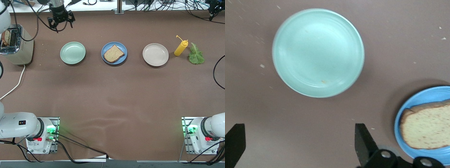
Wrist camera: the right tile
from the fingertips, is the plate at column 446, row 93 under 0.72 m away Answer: Yep.
